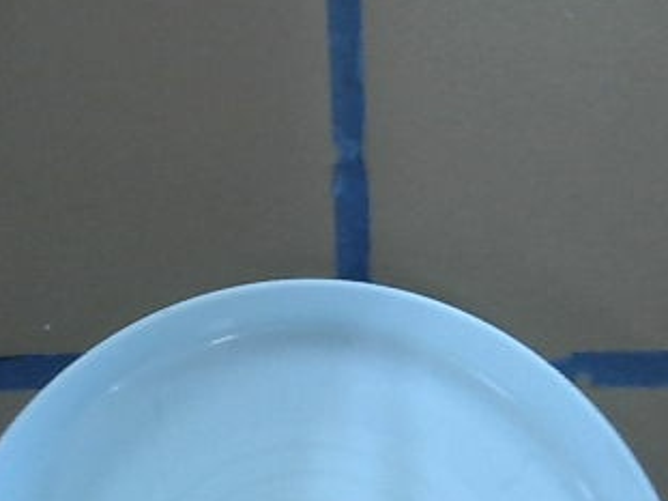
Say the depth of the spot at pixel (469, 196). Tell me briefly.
It's roughly 28.8 cm from the lens.
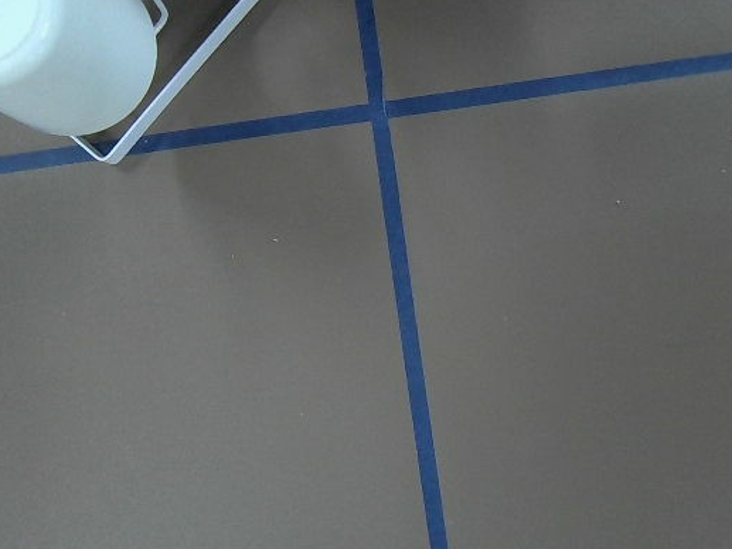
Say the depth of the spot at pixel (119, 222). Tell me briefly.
It's roughly 39.6 cm from the lens.
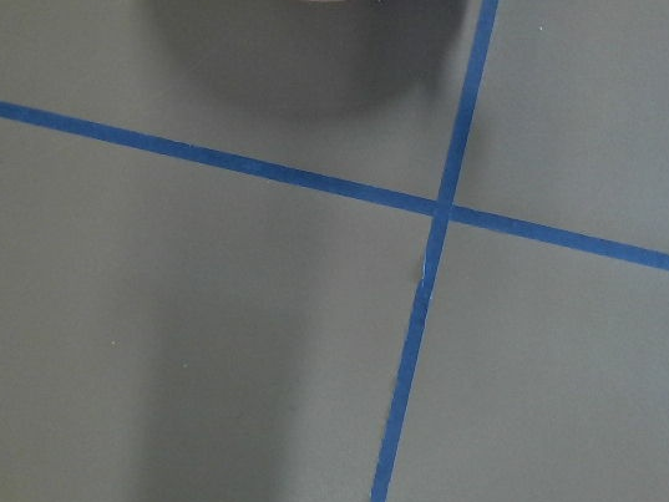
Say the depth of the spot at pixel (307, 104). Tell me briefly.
It's roughly 36.2 cm from the lens.
